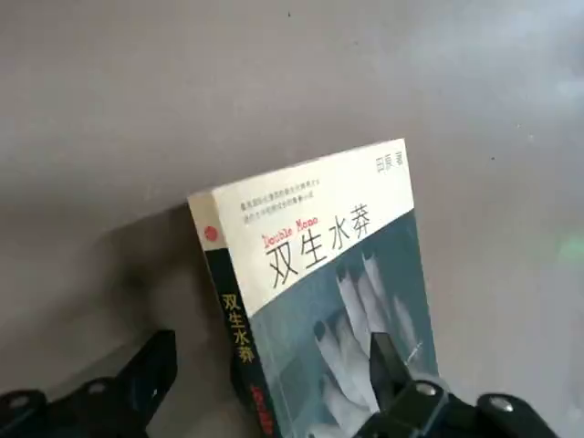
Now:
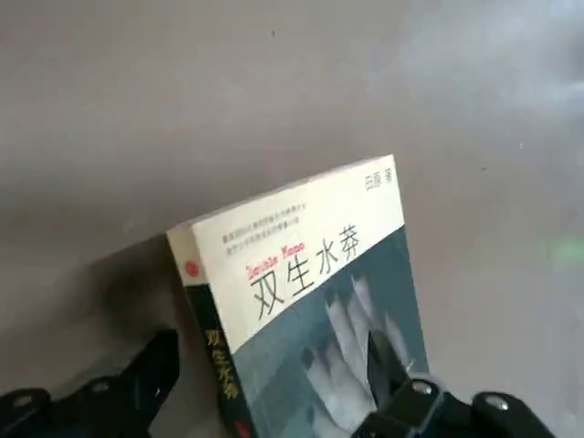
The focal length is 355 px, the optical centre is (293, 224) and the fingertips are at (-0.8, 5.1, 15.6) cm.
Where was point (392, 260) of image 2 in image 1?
[402, 243]
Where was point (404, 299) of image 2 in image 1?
[413, 282]
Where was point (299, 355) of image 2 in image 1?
[312, 326]
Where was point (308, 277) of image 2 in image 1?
[321, 251]
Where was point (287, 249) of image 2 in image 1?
[302, 222]
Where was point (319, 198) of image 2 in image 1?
[332, 175]
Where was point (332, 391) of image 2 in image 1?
[342, 365]
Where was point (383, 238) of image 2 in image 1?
[393, 220]
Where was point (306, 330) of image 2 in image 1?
[318, 303]
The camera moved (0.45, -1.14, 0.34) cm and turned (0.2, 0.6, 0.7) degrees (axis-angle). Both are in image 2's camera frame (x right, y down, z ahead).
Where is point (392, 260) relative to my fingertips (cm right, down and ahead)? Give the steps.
Match in image 1: (402, 243)
Lens distortion: small
Corrected for the turn = (402, 243) rotated by (-0.2, -0.6, -0.7) degrees = (398, 243)
Shift in y = 243 - 260 = -17 px
Pixels from centre = 243 - 224 = 19 px
Depth = (focal length × move down - pixels from centre × move ahead) / shift = (355 × (-1.14) - 19 × 0.34) / (-17) = (-404.7 - 6.46) / (-17) = -411.16 / (-17) = 24.2 cm
Right of the camera = (x - centre x) × depth / focal length = (392 - 293) × 24.2 / 355 = 6.7 cm
Down from the camera = (y - centre y) × depth / focal length = (260 - 224) × 24.2 / 355 = 2.5 cm
Offset = (right, down, depth) - fingertips = (6.7, 2.5, 24.2) - (-0.8, 5.1, 15.6) = (7.5, -2.6, 8.6) cm
Between the fingers? no
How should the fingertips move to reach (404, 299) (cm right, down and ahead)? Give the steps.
Match in image 1: (413, 282)
Lens distortion: small
Corrected for the turn = (413, 282) rotated by (-0.2, -0.6, -0.7) degrees = (410, 282)
Shift in y = 282 - 299 = -17 px
Pixels from centre = 282 - 224 = 58 px
Depth = (focal length × move down - pixels from centre × move ahead) / shift = (355 × (-1.14) - 58 × 0.34) / (-17) = (-404.7 - 19.72) / (-17) = -424.42 / (-17) = 25.0 cm
Right of the camera = (x - centre x) × depth / focal length = (404 - 293) × 25.0 / 355 = 7.8 cm
Down from the camera = (y - centre y) × depth / focal length = (299 - 224) × 25.0 / 355 = 5.3 cm
Offset = (right, down, depth) - fingertips = (7.8, 5.3, 25.0) - (-0.8, 5.1, 15.6) = (8.6, 0.2, 9.4) cm
Between the fingers? no
